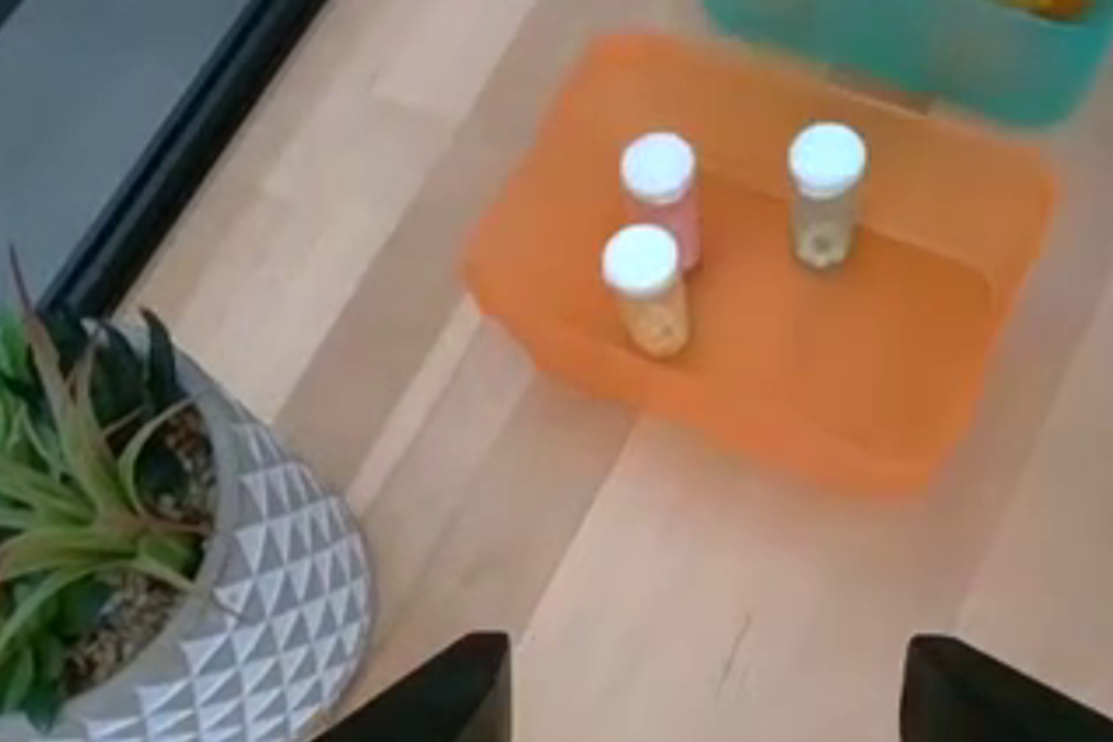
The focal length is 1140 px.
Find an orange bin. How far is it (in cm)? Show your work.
Location: (873, 393)
Endpoints: (520, 160), (994, 343)
Apparent size = sqrt((994 - 520)^2 + (343 - 160)^2) = 508 px
Actual size ≈ 19.6 cm
Distance = focal length * actual size / apparent size = 1140 * 19.6 / 508 = 44.0 cm
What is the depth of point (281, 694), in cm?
38.6
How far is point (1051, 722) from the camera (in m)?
0.08
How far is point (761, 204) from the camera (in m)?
0.47
